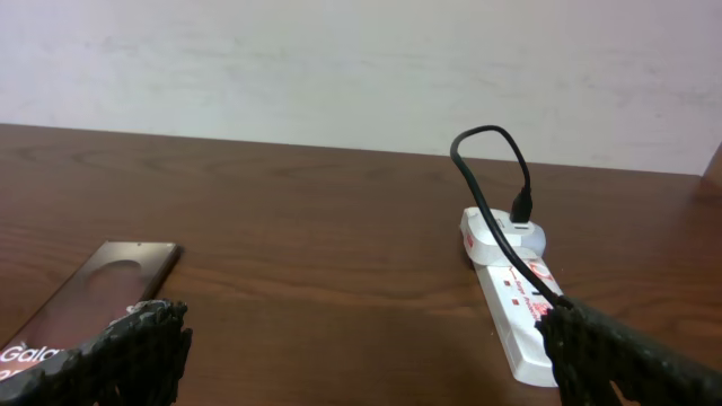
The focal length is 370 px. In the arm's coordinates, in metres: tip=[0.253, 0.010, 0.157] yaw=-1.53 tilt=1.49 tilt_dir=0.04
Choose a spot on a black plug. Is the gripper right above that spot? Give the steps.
Black plug: at (521, 209)
Spot straight below the gripper: below the picture
Gap right in the picture ≈ 0.151 m
Gap up in the picture ≈ 0.225 m
Picture right, in the arm's axes = (cos(yaw), sin(yaw)) = (cos(-1.53), sin(-1.53)) = (0.041, -0.999)
Picture up, in the arm's axes = (-sin(yaw), cos(yaw)) = (0.999, 0.041)
Move = gap right × picture right + gap up × picture up = 0.151 × (0.041, -0.999) + 0.225 × (0.999, 0.041) = (0.231, -0.142) m
Goal = tip + move = (0.253, 0.010) + (0.231, -0.142) = (0.484, -0.132) m
Length of the move = √(0.231² + (-0.142)²) = 0.271 m
Lined up (within 0.02 m)? 0.271 ≥ 0.02, so no
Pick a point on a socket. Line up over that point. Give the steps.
Socket: at (513, 305)
Spot straight below the gripper: below the picture
Gap right in the picture ≈ 0.133 m
Gap up in the picture ≈ 0.159 m
Picture right, in the arm's axes = (cos(yaw), sin(yaw)) = (cos(-1.53), sin(-1.53)) = (0.041, -0.999)
Picture up, in the arm's axes = (-sin(yaw), cos(yaw)) = (0.999, 0.041)
Move = gap right × picture right + gap up × picture up = 0.133 × (0.041, -0.999) + 0.159 × (0.999, 0.041) = (0.164, -0.126) m
Goal = tip + move = (0.253, 0.010) + (0.164, -0.126) = (0.417, -0.116) m
Length of the move = √(0.164² + (-0.126)²) = 0.207 m
Lined up before moving (within 0.02 m)? 0.207 ≥ 0.02, so no
